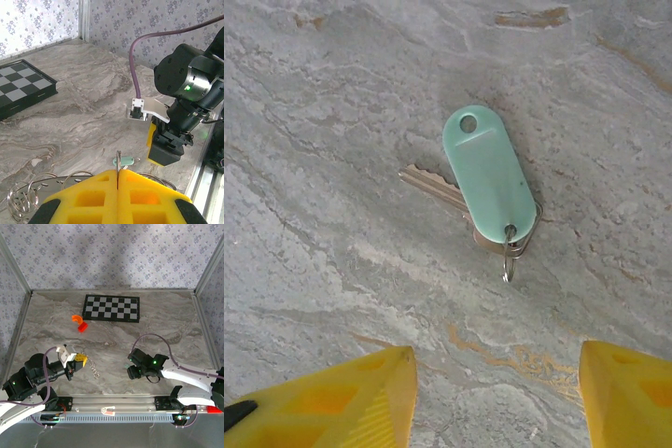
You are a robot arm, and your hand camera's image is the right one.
TCP delta to the keys at pixel (487, 177): left 0.3 centimeters / up 3.4 centimeters / forward 4.9 centimeters
